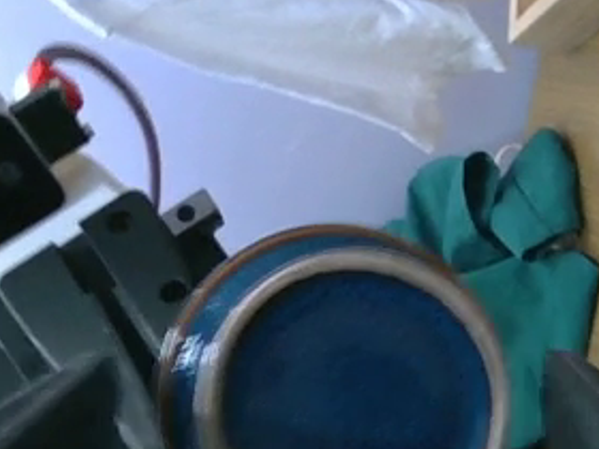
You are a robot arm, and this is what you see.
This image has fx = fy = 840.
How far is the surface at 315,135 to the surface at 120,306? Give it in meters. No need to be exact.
About 0.57 meters.
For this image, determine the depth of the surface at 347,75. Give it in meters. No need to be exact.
Its depth is about 0.51 meters.
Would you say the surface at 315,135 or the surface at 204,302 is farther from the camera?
The surface at 315,135 is the more distant one.
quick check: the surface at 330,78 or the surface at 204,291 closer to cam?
That's the surface at 204,291.
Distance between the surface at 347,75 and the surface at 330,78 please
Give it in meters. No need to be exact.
~0.01 meters
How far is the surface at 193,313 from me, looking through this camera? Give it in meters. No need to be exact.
0.14 meters, roughly.
